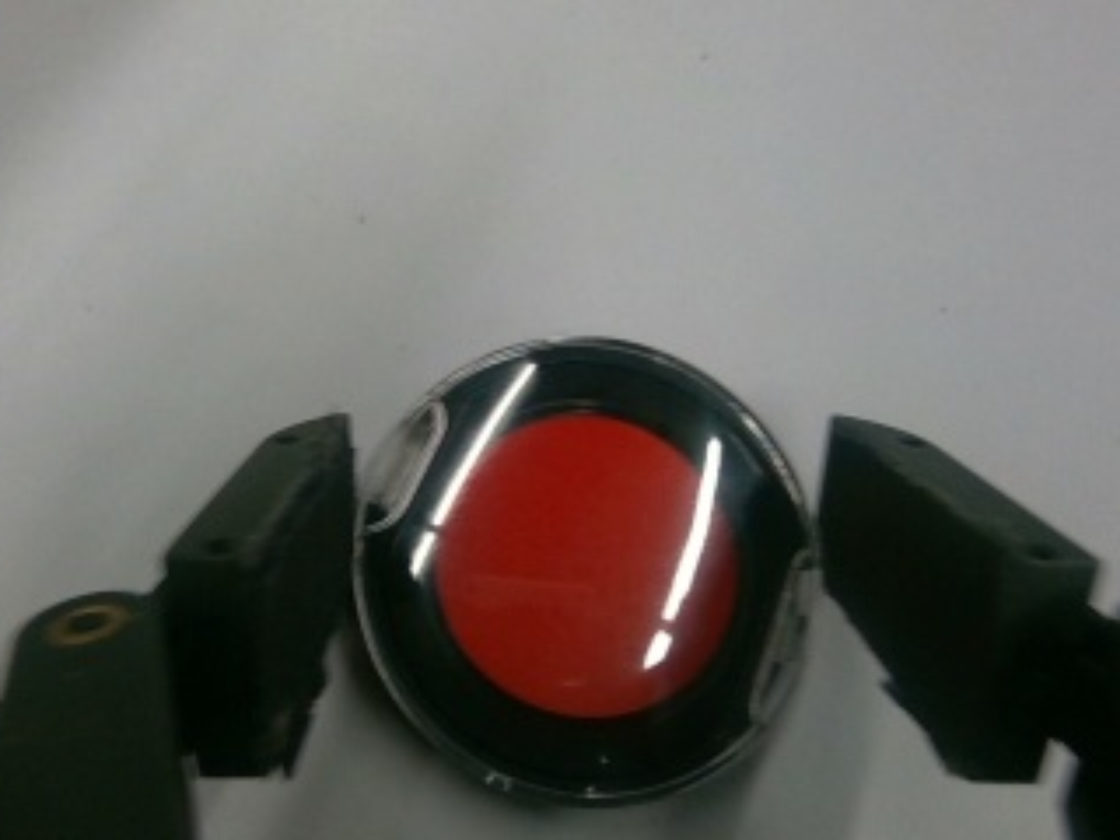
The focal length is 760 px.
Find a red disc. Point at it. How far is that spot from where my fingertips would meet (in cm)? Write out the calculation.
Where the fingertips would meet: pixel (586, 470), depth ≈ 11.4 cm
Red disc: pixel (586, 551), depth ≈ 8.6 cm
Forward = object depth - fingertip depth = 8.6 - 11.4 = -2.8 cm
Right of the fingertips ≈ -0.2 cm
Down from the fingertips ≈ 0.7 cm
Straight-line distance = sqrt(forward^2 + right^2 + down^2) = sqrt((-2.8)^2 + (-0.2)^2 + 0.7^2) = 2.9 cm
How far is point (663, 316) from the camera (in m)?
0.126
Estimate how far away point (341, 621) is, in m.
0.089
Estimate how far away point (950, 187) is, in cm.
13.9
